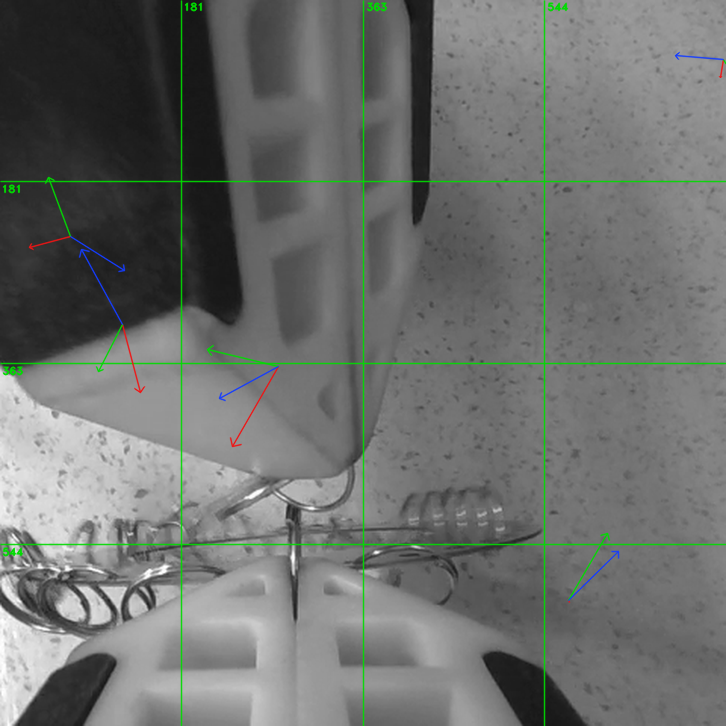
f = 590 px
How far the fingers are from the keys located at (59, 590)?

0.166m.

